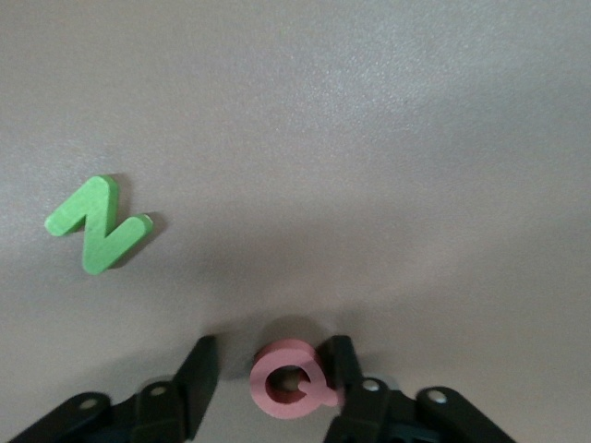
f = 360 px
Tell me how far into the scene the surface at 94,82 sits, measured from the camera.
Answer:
13.5 cm.
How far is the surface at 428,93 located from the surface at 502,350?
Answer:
11.1 cm.
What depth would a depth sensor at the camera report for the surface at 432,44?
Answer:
13.3 cm.
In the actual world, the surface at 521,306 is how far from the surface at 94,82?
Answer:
19.3 cm.
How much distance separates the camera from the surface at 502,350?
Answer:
15.1 cm.
